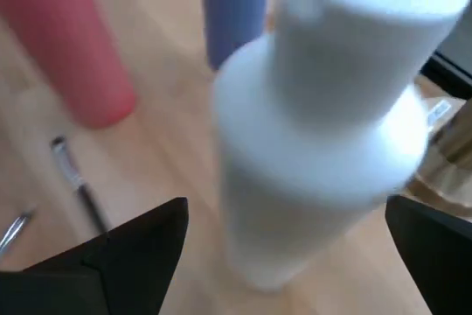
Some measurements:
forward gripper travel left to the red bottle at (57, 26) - 6.3 cm
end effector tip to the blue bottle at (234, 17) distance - 15.6 cm
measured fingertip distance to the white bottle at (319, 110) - 6.6 cm
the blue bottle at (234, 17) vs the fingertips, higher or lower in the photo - higher
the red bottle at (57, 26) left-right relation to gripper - left
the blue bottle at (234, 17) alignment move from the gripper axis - 3.4 cm left, 7.9 cm up
